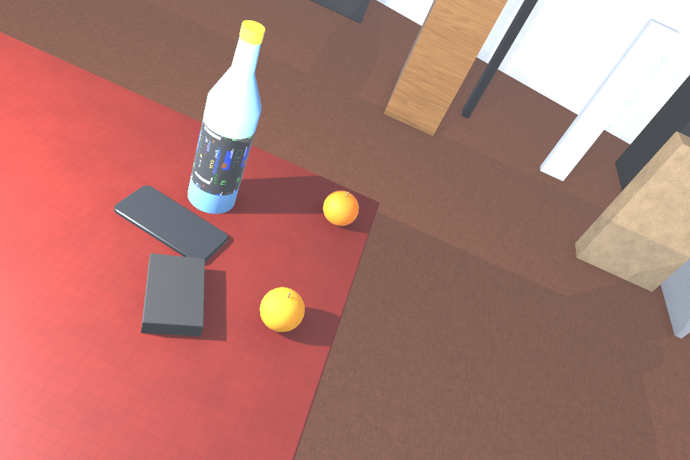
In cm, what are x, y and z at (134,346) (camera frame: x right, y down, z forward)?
(-25.7, 14.2, 68.3)

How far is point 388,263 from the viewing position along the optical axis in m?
2.041

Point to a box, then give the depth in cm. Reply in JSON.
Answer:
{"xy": [174, 295], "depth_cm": 72.5}

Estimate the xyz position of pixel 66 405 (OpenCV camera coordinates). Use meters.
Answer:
(-0.303, 0.190, 0.610)

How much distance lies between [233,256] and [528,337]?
1.484 m

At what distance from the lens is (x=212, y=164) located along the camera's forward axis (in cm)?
81.7

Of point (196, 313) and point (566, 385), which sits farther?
point (566, 385)

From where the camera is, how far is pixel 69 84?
0.982 meters

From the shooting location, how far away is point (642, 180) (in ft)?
7.254

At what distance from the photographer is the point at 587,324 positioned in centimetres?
218.5

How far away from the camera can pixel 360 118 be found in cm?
267.7

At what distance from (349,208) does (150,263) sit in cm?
33.2

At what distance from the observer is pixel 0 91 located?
0.912 meters

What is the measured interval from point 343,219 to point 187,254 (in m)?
0.263

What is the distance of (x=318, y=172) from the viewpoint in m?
2.274

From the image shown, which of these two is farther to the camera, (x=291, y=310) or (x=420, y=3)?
(x=420, y=3)

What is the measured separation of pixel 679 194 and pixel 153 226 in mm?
2087

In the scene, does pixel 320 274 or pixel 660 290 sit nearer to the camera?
pixel 320 274
